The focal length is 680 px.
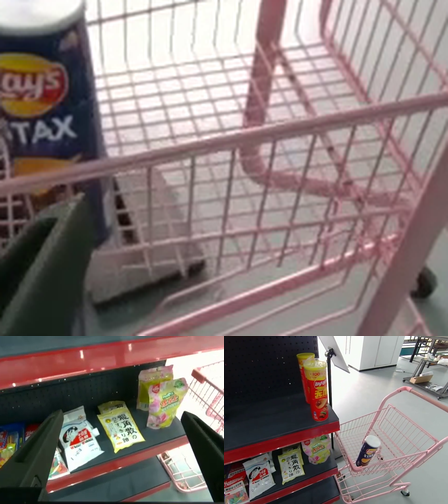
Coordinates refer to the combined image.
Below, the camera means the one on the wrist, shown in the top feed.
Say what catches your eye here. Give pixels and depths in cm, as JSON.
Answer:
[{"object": "navy can", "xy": [36, 65], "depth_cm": 43.0}]

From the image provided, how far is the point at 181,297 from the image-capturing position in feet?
4.157

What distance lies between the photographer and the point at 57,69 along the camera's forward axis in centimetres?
43.6

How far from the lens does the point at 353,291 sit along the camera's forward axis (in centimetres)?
122.7

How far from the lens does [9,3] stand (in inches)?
16.61

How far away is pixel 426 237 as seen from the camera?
1.621ft

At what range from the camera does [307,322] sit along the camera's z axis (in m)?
1.197

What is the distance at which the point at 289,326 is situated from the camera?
46.95 inches

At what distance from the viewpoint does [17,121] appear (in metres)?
0.456
